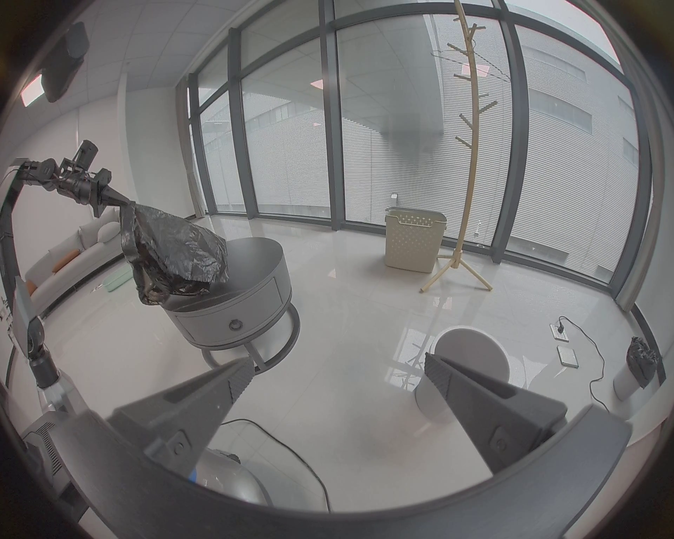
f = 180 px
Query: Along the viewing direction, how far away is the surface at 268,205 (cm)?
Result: 234.0
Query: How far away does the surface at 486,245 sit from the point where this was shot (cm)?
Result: 126.3
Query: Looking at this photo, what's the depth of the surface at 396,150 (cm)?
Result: 129.7
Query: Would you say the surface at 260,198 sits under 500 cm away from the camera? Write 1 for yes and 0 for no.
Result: 1
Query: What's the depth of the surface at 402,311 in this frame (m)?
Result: 0.844
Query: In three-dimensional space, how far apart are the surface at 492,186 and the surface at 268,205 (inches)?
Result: 98.3
